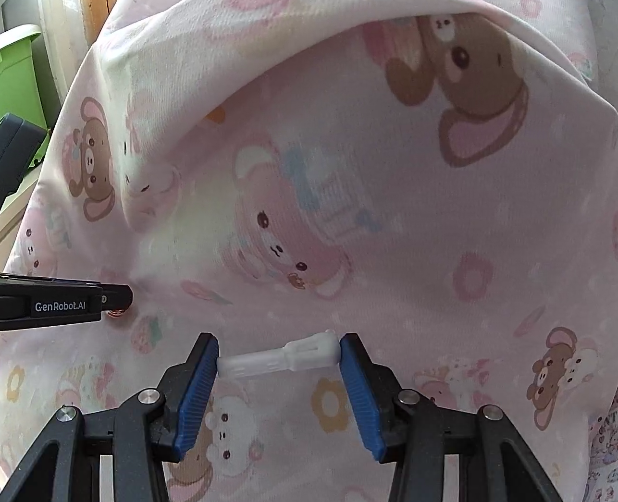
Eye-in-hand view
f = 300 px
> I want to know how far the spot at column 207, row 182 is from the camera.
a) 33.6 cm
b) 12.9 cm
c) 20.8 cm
b
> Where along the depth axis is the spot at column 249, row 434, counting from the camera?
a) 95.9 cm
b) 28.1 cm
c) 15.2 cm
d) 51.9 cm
c
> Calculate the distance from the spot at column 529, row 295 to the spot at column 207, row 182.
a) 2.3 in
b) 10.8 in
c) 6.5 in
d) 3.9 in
c
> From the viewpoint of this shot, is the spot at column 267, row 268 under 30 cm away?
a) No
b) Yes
b
